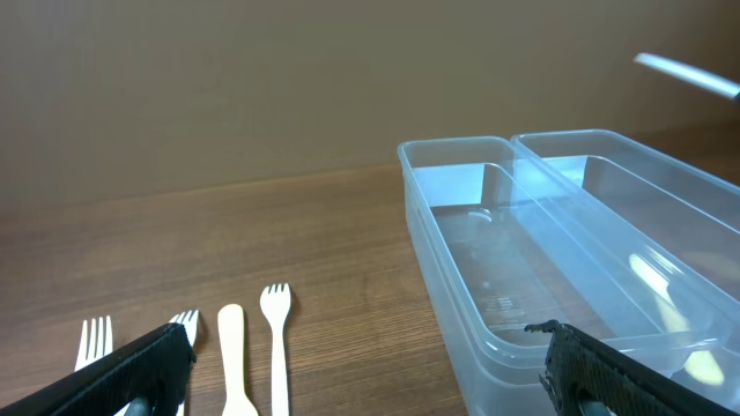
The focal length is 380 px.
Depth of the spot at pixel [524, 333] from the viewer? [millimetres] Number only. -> 313
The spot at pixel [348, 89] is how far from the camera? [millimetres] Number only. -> 571
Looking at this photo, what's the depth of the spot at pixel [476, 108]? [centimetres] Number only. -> 63.5
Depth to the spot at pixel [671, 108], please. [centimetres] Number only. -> 72.8
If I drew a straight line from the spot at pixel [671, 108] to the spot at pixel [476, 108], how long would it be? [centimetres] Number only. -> 42.1
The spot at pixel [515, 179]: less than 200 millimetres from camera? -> No
